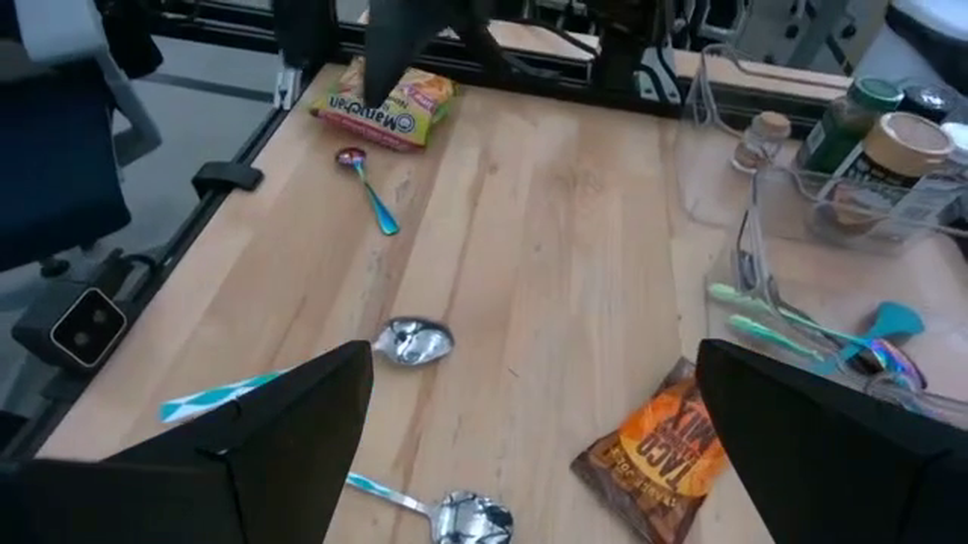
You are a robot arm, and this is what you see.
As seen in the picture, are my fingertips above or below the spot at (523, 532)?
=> In the picture, the fingertips are above the spot at (523, 532).
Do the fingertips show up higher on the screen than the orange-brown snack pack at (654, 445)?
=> Yes.
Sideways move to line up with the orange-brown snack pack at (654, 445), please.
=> For the fingers to line up with the orange-brown snack pack at (654, 445), the hand should shift 10.0 centimeters to the right.
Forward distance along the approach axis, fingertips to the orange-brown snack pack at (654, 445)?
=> The gripper's remaining advance to be level with the orange-brown snack pack at (654, 445) is 16.5 centimeters.
